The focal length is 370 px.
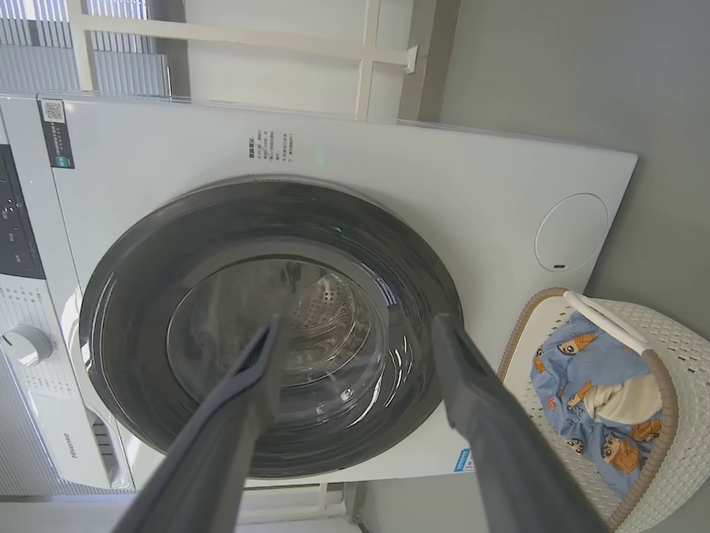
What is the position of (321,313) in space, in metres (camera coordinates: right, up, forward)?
(-0.046, -0.064, 0.503)

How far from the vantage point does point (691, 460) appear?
0.980 ft

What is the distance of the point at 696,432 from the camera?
11.37 inches

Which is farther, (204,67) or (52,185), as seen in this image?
(204,67)

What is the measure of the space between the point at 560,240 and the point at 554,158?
0.344 feet

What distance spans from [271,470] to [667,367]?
49.8 cm

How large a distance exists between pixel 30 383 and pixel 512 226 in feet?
2.111

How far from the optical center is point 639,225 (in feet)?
1.453

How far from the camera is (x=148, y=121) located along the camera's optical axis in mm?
329

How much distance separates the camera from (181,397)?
481mm

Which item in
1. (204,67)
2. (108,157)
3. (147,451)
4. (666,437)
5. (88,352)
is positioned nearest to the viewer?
(666,437)

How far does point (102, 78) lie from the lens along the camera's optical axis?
99.3cm

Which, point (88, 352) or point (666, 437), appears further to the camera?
point (88, 352)

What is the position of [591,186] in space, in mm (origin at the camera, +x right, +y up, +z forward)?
(273, 93, 427)

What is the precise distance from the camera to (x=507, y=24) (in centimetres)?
73.0

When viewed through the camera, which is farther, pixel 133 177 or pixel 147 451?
pixel 147 451

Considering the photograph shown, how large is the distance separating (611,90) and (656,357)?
14.51 inches

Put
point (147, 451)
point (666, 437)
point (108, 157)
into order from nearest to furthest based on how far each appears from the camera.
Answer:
point (666, 437), point (108, 157), point (147, 451)

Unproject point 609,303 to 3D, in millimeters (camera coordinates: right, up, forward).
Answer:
(274, -40, 398)

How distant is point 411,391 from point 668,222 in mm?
361

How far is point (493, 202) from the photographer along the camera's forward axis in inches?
16.36

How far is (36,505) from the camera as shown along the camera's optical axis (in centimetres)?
167.1

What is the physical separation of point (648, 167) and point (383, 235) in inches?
13.24
